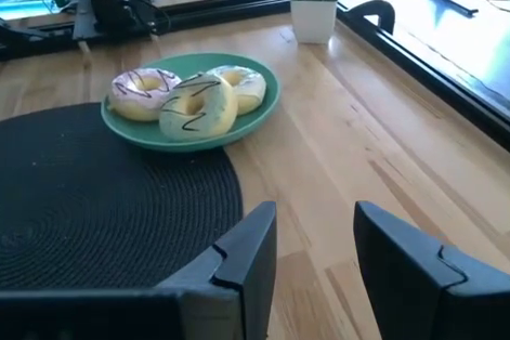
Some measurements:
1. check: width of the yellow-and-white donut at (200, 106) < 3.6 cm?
no
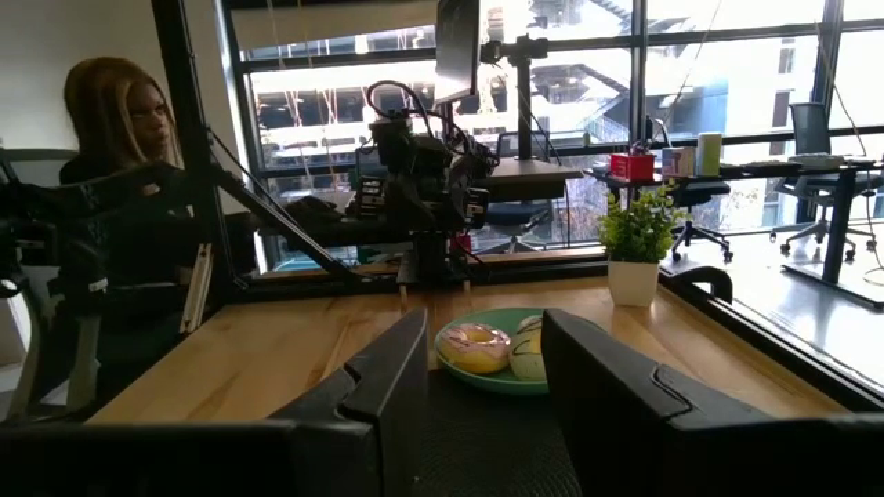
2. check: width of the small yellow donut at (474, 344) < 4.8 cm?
no
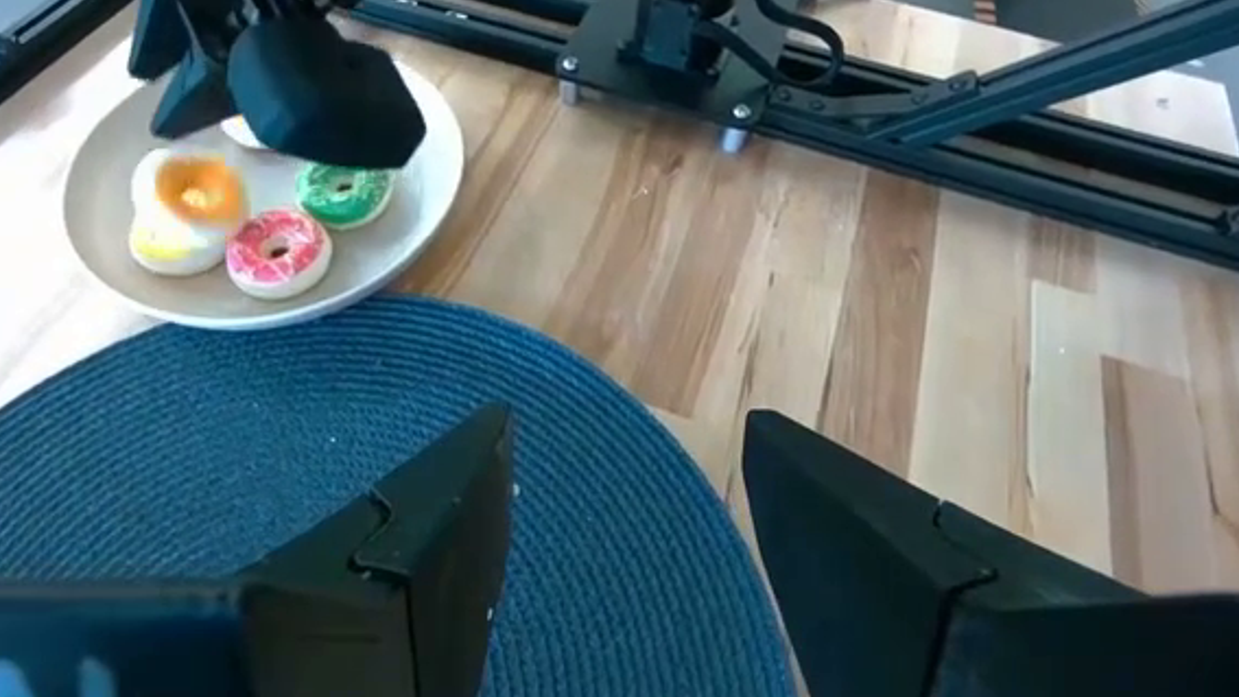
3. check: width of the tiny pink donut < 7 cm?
yes
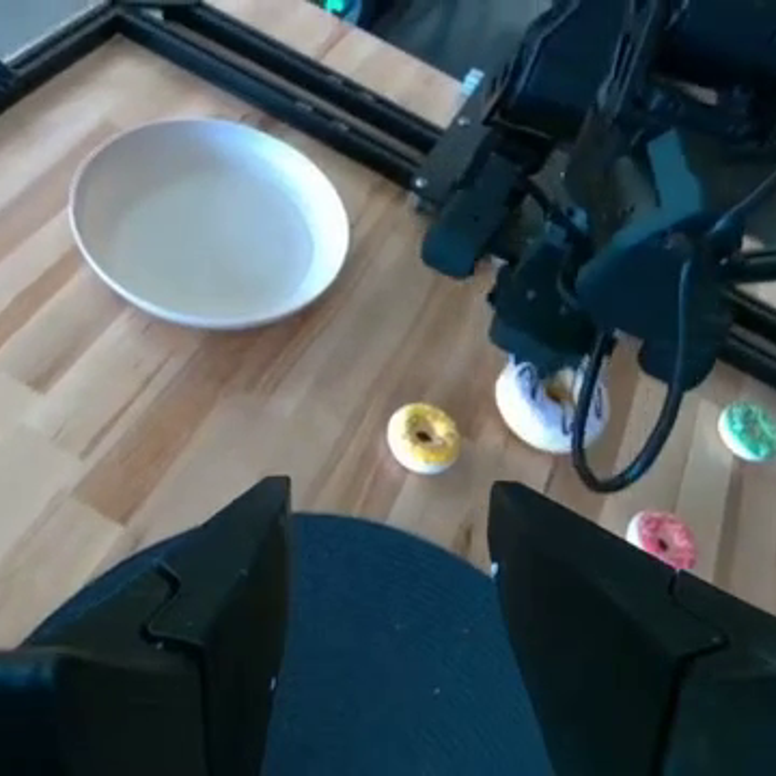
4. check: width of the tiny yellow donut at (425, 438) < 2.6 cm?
no
